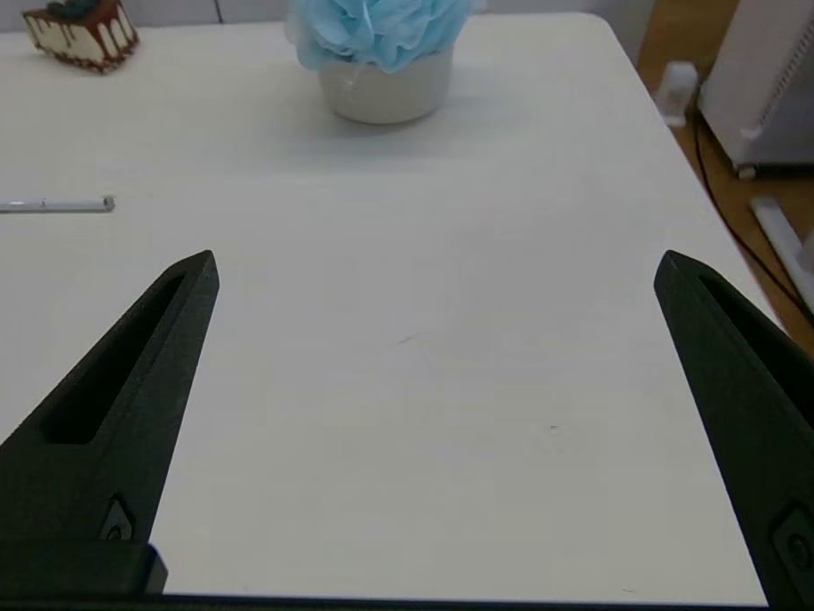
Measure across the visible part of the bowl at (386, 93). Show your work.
Actual size: about 10.0 cm
Edge pixels: (323, 97), (449, 83)
Size in the image = sqrt((449 - 323)^2 + (97 - 83)^2) = 127 px
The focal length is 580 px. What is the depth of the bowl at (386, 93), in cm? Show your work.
Depth = focal length * actual size / size in the image = 580 * 10.0 / 127 = 45.7 cm
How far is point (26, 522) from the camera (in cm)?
6.7
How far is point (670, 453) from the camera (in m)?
0.269
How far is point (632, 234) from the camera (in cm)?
37.5
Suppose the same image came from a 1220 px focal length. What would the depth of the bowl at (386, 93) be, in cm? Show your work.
Depth = focal length * actual size / size in the image = 1220 * 10.0 / 127 = 96.1 cm
